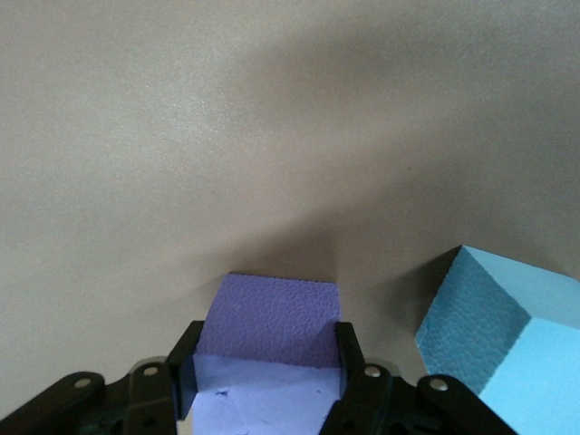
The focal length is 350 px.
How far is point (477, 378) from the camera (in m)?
0.134
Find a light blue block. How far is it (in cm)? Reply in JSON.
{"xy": [500, 328], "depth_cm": 12.9}
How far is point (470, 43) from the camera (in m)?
0.143
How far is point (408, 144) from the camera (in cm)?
15.8
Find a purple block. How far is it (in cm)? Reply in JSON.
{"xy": [263, 319], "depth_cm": 15.0}
